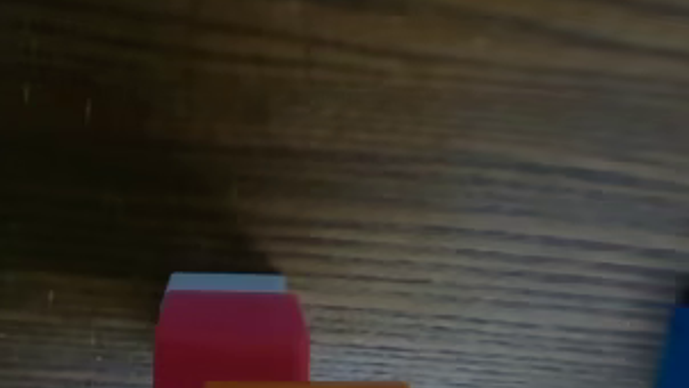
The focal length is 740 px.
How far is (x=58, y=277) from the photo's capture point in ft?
0.532

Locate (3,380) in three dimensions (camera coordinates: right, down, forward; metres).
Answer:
(-0.079, 0.043, 0.163)

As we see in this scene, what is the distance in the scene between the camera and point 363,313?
174 mm

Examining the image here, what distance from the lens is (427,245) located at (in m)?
0.174

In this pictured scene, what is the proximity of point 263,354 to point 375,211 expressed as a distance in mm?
59

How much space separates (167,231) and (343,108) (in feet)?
0.157

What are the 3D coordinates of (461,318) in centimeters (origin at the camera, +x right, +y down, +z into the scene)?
(2.8, 3.0, 17.7)

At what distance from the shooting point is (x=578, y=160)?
0.580ft

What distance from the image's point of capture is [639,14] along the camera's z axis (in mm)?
175

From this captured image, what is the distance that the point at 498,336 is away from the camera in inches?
7.06

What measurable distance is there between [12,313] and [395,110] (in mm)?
98

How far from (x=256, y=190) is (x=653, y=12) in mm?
97

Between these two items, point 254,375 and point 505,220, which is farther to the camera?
point 505,220

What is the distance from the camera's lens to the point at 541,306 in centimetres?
18.0

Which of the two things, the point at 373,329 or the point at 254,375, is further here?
the point at 373,329

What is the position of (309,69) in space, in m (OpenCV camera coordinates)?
(-0.008, -0.027, 0.165)

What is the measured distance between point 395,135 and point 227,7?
46 mm

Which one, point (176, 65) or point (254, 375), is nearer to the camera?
point (254, 375)

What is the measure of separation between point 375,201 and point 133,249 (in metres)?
0.056

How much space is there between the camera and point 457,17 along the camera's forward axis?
16.9 centimetres

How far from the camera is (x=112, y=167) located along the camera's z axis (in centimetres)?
16.1
